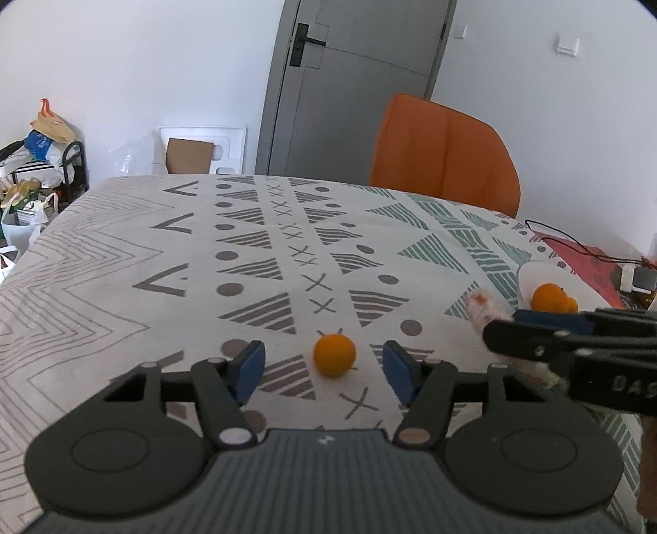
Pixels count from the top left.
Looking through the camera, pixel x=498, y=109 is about 1.022 m away.
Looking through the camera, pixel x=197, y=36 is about 1.028 m away.
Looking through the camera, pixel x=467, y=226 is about 0.399 m away.
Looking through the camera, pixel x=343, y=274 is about 0.247 m away.
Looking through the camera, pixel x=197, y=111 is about 1.275 m away.
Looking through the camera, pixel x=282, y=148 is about 1.505 m away.
